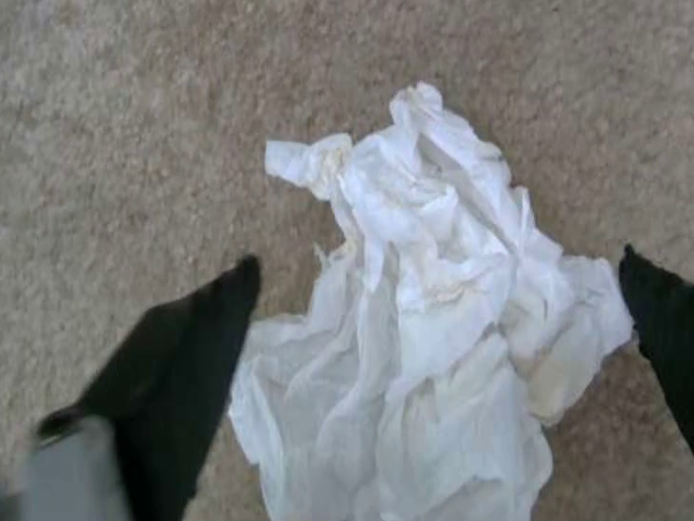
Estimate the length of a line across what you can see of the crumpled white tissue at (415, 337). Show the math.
Actual span ≈ 9.7 cm
Endpoints: (274, 317), (601, 364)
Span in pixels = √((601 - 274)² + (364 - 317)²) = 330 px
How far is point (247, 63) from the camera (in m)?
0.170
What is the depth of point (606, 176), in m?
0.133
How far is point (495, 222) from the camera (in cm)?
12.9
